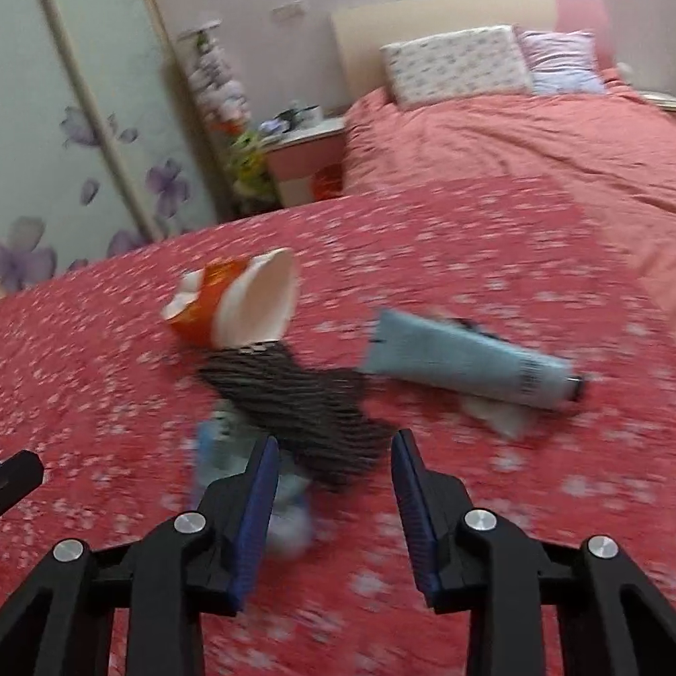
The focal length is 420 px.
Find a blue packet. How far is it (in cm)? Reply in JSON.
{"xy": [217, 449], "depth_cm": 17.8}
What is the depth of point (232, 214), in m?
2.347
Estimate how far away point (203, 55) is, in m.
1.598
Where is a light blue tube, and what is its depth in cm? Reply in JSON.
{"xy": [472, 361], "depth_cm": 19.1}
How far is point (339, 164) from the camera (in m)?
1.799
